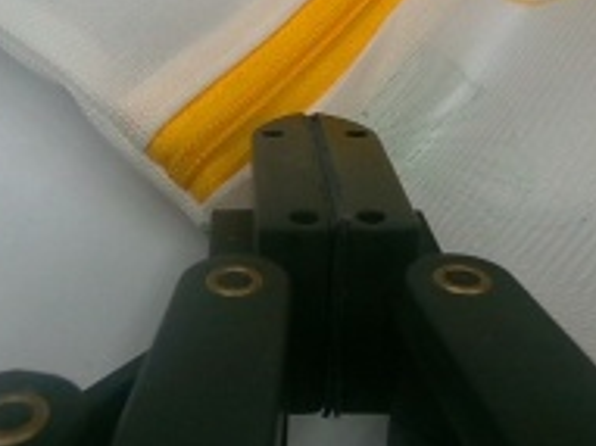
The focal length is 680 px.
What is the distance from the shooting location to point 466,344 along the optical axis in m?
0.065

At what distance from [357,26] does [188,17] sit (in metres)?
0.032

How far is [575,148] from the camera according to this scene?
0.120m

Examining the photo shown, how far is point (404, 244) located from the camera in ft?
0.261

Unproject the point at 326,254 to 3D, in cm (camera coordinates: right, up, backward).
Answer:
(0.3, -0.4, -8.0)

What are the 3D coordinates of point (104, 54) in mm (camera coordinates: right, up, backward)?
(-36, 31, -122)

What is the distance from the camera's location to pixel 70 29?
0.408 ft

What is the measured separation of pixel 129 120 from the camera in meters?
0.107

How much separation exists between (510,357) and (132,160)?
6.9 cm

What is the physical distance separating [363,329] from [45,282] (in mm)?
54

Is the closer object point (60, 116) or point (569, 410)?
point (569, 410)

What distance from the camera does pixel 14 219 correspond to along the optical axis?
4.39 inches

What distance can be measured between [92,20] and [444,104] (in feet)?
0.224

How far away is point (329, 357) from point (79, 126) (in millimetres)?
66

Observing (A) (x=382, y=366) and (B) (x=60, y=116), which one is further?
(B) (x=60, y=116)

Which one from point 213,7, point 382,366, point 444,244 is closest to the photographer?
point 382,366

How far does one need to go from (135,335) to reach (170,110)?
35mm

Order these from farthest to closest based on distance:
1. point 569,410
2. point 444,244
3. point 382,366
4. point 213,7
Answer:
point 213,7 > point 444,244 > point 382,366 > point 569,410

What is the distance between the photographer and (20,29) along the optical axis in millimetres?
123

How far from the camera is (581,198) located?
4.56 inches

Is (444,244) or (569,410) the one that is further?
(444,244)

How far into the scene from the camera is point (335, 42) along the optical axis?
4.91 inches

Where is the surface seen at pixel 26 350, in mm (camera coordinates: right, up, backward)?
(-41, -19, -102)
